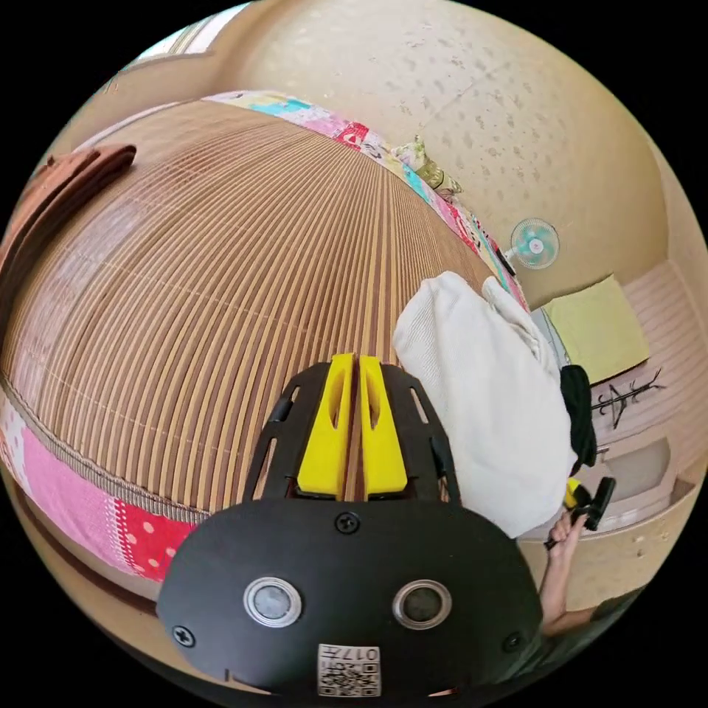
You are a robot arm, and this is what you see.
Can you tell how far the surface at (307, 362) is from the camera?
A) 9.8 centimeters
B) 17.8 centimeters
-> B
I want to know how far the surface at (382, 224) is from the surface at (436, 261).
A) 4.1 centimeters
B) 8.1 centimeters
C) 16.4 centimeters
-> C
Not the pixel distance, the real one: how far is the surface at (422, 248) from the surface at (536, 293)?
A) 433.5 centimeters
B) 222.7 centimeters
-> B
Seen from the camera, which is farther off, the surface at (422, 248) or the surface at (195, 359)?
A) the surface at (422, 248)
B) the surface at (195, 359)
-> A
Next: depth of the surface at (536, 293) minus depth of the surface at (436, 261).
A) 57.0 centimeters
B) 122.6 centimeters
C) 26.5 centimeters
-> B
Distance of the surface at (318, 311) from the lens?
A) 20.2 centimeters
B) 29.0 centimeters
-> A
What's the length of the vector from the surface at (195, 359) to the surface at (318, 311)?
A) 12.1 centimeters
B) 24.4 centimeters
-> A
